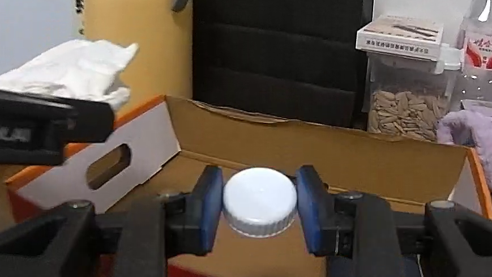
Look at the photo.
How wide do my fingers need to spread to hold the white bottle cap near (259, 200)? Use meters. 0.020 meters
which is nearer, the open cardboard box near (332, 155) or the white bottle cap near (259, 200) the white bottle cap
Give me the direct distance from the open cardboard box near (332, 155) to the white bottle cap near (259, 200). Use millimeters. 297 millimeters
